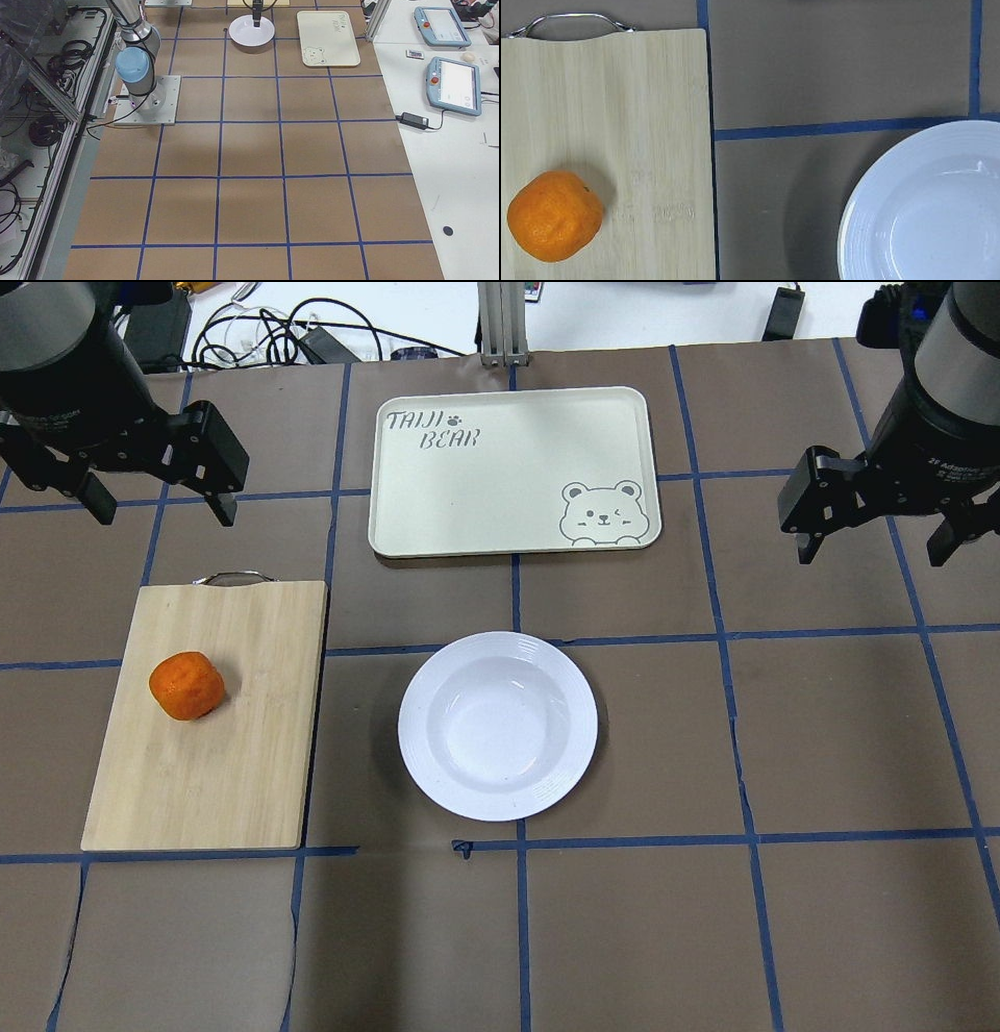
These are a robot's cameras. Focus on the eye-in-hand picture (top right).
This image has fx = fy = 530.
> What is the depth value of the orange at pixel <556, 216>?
Estimated at 41.7 cm.
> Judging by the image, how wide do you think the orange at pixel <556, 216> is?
I'd put it at 7.1 cm.
